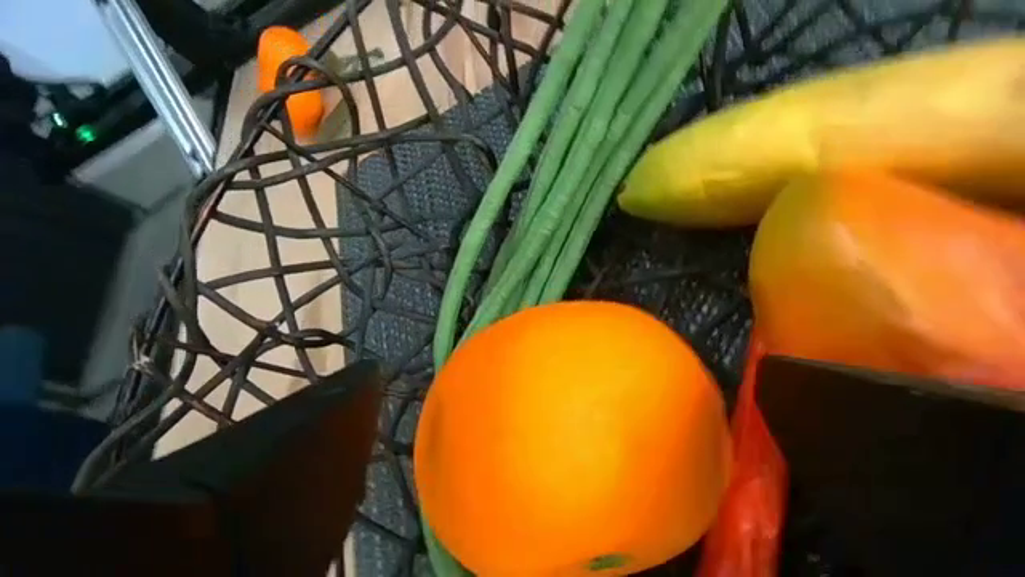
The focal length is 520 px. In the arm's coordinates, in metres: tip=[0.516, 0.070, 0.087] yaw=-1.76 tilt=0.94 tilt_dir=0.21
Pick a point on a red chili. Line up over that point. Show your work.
Red chili: pixel (753, 480)
Going straight down, the gripper lands at: (583, 383)
Offset right in the image ~ 0.027 m
Offset up in the image ~ -0.017 m
Image right, in the arm's axes = (cos(yaw), sin(yaw)) = (cos(-1.76), sin(-1.76)) = (-0.188, -0.982)
Image up, in the arm's axes = (-sin(yaw), cos(yaw)) = (0.982, -0.188)
Move = offset right * image right + offset up * image up = 0.027 * (-0.188, -0.982) + (-0.017) * (0.982, -0.188) = (-0.022, -0.023) m
Target = tip + move = (0.516, 0.070) + (-0.022, -0.023) = (0.494, 0.047) m
Length of the move = sqrt((-0.022)**2 + (-0.023)**2) = 0.032 m
Lined up before the move (within 0.02 m)? 0.032 >= 0.02, so no
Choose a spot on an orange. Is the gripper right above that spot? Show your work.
Orange: pixel (570, 441)
Going straight down, the gripper lands at: (583, 383)
Offset right in the image ~ -0.004 m
Offset up in the image ~ -0.012 m
Image right, in the arm's axes = (cos(yaw), sin(yaw)) = (cos(-1.76), sin(-1.76)) = (-0.188, -0.982)
Image up, in the arm's axes = (-sin(yaw), cos(yaw)) = (0.982, -0.188)
Move = offset right * image right + offset up * image up = -0.004 * (-0.188, -0.982) + (-0.012) * (0.982, -0.188) = (-0.011, 0.006) m
Target = tip + move = (0.516, 0.070) + (-0.011, 0.006) = (0.505, 0.076) m
Length of the move = sqrt((-0.011)**2 + 0.006**2) = 0.013 m
Lined up (within 0.02 m)? 0.013 < 0.02, so yes
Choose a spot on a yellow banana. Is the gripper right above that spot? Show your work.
Yellow banana: pixel (833, 130)
Going straight down, the gripper lands at: (583, 383)
Offset right in the image ~ 0.064 m
Offset up in the image ~ 0.063 m
Image right, in the arm's axes = (cos(yaw), sin(yaw)) = (cos(-1.76), sin(-1.76)) = (-0.188, -0.982)
Image up, in the arm's axes = (-sin(yaw), cos(yaw)) = (0.982, -0.188)
Move = offset right * image right + offset up * image up = 0.064 * (-0.188, -0.982) + 0.063 * (0.982, -0.188) = (0.050, -0.075) m
Target = tip + move = (0.516, 0.070) + (0.050, -0.075) = (0.566, -0.005) m
Length of the move = sqrt(0.050**2 + (-0.075)**2) = 0.090 m
Lined up (within 0.02 m)? 0.090 >= 0.02, so no
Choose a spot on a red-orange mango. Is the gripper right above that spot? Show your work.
Red-orange mango: pixel (897, 274)
Going straight down, the gripper lands at: (583, 383)
Offset right in the image ~ 0.066 m
Offset up in the image ~ 0.018 m
Image right, in the arm's axes = (cos(yaw), sin(yaw)) = (cos(-1.76), sin(-1.76)) = (-0.188, -0.982)
Image up, in the arm's axes = (-sin(yaw), cos(yaw)) = (0.982, -0.188)
Move = offset right * image right + offset up * image up = 0.066 * (-0.188, -0.982) + 0.018 * (0.982, -0.188) = (0.005, -0.068) m
Target = tip + move = (0.516, 0.070) + (0.005, -0.068) = (0.521, 0.002) m
Length of the move = sqrt(0.005**2 + (-0.068)**2) = 0.068 m
Lined up (within 0.02 m)? 0.068 >= 0.02, so no
